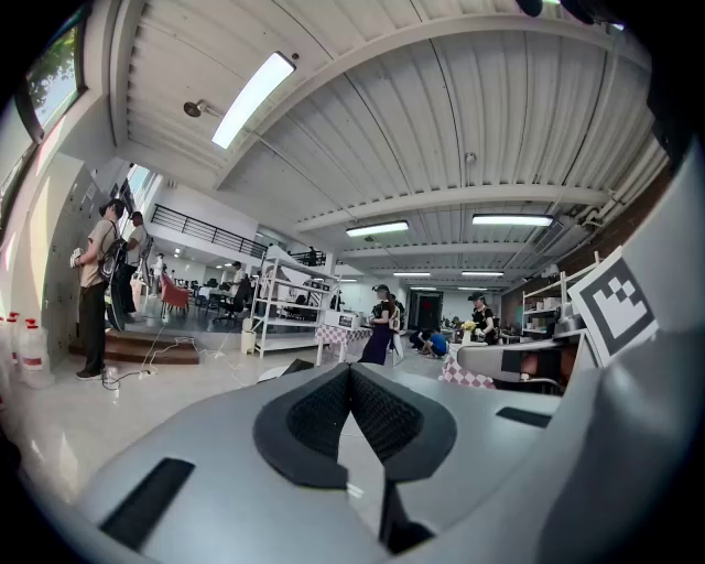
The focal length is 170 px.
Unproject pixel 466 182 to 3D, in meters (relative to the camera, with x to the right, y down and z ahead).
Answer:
(1.582, -1.347, 1.704)

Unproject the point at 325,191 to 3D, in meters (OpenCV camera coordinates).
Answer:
(-0.330, -1.473, 2.408)

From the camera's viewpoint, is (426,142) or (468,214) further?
(468,214)

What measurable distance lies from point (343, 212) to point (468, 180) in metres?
2.061

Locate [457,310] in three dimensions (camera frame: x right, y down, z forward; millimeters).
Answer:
(3819, 892, 5047)

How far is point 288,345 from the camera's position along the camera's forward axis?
3.111 metres

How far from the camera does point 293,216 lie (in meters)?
3.390

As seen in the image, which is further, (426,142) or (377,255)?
(377,255)

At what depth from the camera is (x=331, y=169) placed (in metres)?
1.963

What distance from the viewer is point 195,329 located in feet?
7.158

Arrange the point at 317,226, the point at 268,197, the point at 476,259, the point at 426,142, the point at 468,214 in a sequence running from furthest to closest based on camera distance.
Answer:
1. the point at 476,259
2. the point at 317,226
3. the point at 268,197
4. the point at 468,214
5. the point at 426,142

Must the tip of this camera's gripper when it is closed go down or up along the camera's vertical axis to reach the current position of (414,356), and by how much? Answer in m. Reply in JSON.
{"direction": "down", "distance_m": 1.881}

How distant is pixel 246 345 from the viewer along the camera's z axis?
2.571 m

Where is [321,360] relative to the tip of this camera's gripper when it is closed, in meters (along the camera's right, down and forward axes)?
(-0.453, 1.296, 2.638)

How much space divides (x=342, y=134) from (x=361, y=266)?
4005 mm

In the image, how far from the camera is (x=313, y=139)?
148.9 cm

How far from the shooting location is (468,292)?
4948mm

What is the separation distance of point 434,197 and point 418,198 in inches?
9.33

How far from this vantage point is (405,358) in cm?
382.2

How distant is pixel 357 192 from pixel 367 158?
68.2cm

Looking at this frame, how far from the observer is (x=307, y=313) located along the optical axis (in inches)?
178.20

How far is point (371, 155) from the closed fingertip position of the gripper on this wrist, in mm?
2240

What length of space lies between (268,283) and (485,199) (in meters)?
3.616

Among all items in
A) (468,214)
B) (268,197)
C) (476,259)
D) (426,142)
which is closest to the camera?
(426,142)

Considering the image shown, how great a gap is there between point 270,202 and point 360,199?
1747 millimetres

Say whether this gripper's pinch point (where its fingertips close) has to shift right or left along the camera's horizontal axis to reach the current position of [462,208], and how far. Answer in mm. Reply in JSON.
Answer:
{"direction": "right", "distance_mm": 1880}

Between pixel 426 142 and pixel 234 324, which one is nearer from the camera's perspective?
pixel 426 142
